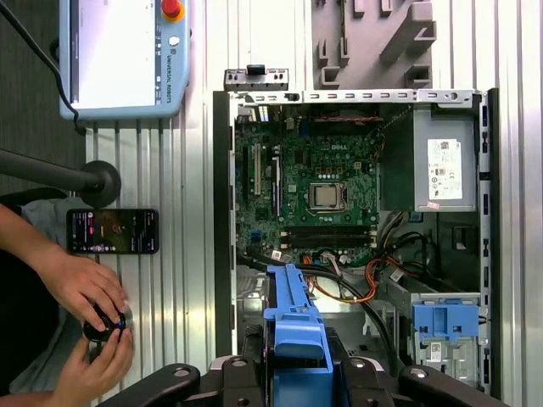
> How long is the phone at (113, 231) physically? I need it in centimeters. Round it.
16 centimeters
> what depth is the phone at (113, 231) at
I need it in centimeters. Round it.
59 centimeters
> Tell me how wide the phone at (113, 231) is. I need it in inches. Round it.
3 inches
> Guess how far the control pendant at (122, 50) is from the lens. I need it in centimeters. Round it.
57 centimeters
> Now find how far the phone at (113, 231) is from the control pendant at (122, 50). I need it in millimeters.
311 millimeters
